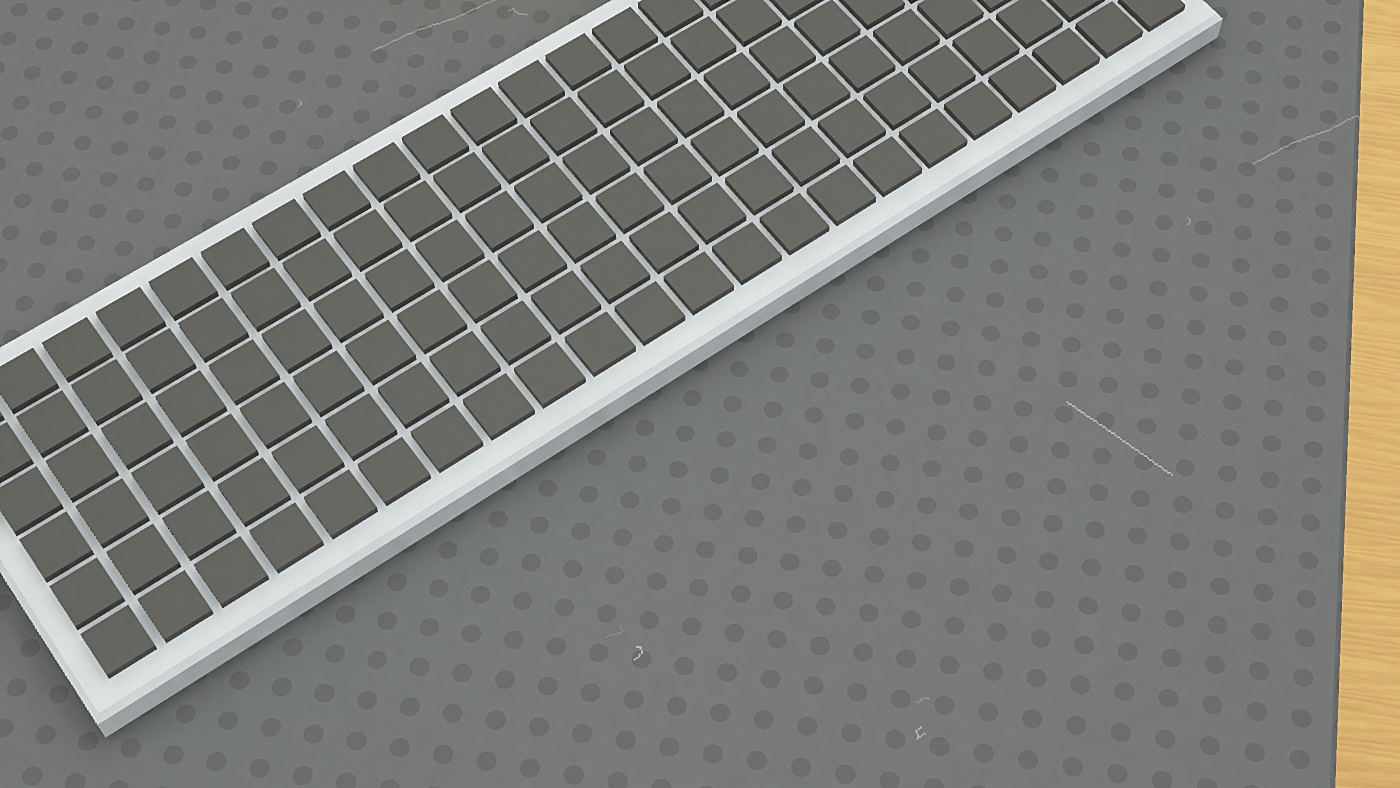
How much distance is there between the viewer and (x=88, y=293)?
76.6 centimetres

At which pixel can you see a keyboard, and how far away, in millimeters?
(495, 296), 744 millimeters

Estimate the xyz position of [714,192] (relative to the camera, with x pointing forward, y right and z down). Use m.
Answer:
(0.763, 0.005, -0.065)

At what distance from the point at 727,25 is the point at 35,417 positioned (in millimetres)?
261

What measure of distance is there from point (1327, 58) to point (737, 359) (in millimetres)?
235

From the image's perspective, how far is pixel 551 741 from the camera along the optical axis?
68.8 cm

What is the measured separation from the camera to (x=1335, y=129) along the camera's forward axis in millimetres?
794

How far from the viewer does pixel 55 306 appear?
2.505 ft

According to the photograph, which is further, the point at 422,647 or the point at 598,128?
the point at 598,128

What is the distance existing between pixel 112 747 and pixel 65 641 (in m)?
0.034

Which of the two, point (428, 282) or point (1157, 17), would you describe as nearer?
point (428, 282)

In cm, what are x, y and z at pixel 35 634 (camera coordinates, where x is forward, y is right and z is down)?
(70.6, -19.9, 7.2)

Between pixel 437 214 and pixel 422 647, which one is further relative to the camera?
pixel 437 214

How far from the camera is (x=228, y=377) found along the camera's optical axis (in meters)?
0.730

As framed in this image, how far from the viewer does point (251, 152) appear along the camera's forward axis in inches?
31.22

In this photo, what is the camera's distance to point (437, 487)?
2.342ft

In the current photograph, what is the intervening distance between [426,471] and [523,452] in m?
0.030

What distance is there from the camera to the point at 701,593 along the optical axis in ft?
2.332
